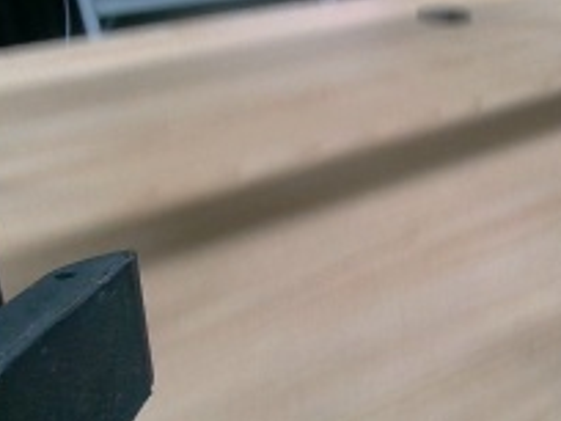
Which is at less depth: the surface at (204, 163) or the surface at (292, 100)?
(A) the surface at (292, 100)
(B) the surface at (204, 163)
B
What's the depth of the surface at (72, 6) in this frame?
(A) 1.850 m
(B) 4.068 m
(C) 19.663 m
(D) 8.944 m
A
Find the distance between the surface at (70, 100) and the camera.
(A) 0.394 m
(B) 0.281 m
A
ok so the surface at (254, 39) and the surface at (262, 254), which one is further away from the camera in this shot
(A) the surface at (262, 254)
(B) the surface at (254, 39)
B
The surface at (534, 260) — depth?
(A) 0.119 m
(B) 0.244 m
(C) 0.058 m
B
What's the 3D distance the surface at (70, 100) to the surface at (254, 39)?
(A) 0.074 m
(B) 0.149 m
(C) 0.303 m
B
